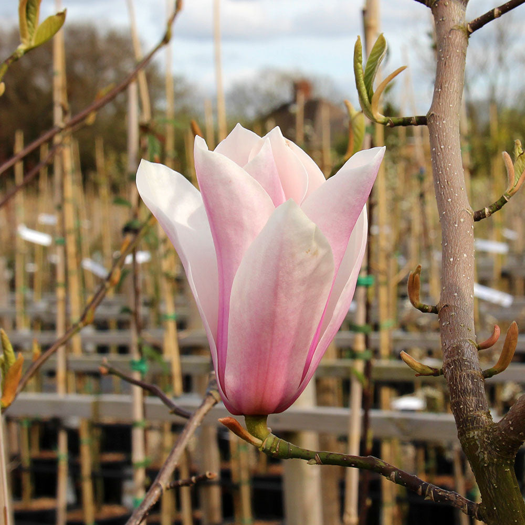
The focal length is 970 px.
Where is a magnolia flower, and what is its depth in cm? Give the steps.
Position in the image: (264, 256)
Endpoints: (252, 132), (279, 411)
Apparent span = √((279 − 252)² + (411 − 132)²) = 280 px
Physical span ≈ 9.5 cm
Depth = focal length × physical span / apparent span = 970 × 9.5 / 280 = 32.9 cm
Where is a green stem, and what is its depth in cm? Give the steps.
Position in the image: (356, 462)
Endpoints: (249, 430), (478, 506)
Apparent span = √((478 − 249)² + (506 − 430)²) = 241 px
Physical span ≈ 7.9 cm
Depth = focal length × physical span / apparent span = 970 × 7.9 / 241 = 31.8 cm
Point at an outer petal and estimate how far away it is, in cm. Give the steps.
Position in the image: (228, 222)
Endpoints: (222, 376), (226, 157)
Apparent span = √((226 − 222)² + (376 − 157)²) = 219 px
Physical span ≈ 7.3 cm
Depth = focal length × physical span / apparent span = 970 × 7.3 / 219 = 32.3 cm
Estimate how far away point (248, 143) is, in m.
0.350
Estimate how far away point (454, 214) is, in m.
0.340
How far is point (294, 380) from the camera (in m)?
0.336
